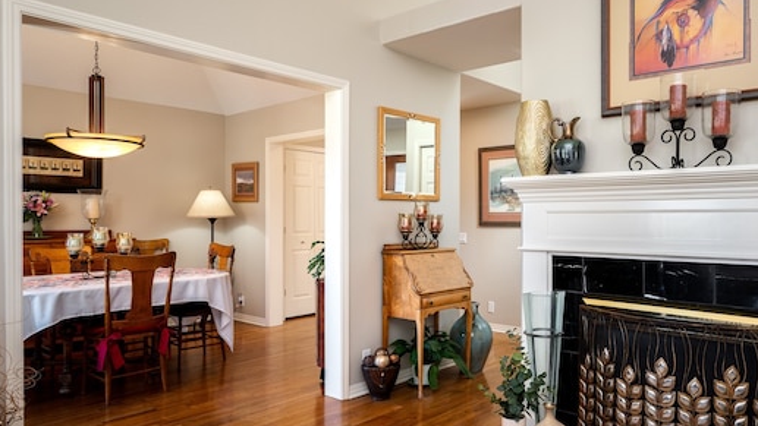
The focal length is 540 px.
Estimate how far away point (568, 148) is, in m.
2.709
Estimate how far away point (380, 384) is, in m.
3.764
